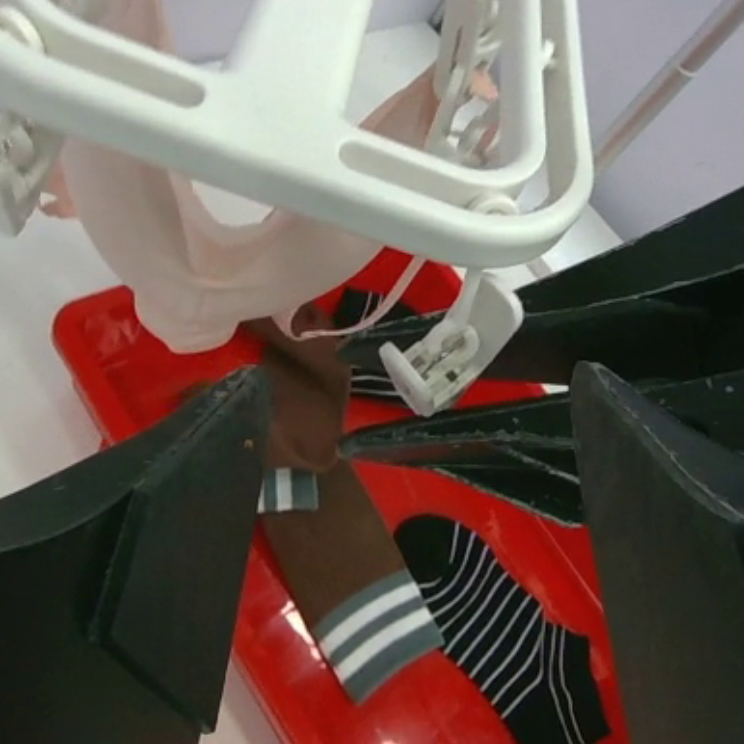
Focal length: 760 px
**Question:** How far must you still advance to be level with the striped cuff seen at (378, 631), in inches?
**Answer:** 2.3 inches

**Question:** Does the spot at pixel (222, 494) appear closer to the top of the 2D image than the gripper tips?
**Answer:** no

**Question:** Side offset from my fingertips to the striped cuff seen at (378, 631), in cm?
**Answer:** left: 2.3 centimetres

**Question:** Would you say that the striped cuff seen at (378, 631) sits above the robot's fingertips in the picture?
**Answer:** no

